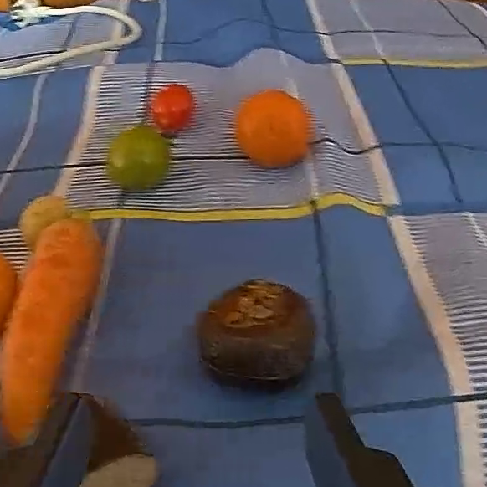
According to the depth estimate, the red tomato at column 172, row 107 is 28.3 centimetres from the camera.
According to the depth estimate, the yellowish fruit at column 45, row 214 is 22.5 centimetres from the camera.
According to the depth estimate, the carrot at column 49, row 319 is 18.3 centimetres from the camera.
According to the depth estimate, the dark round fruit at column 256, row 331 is 16.6 centimetres from the camera.
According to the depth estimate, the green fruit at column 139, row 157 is 24.4 centimetres from the camera.
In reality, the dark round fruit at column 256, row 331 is 4.0 centimetres wide.
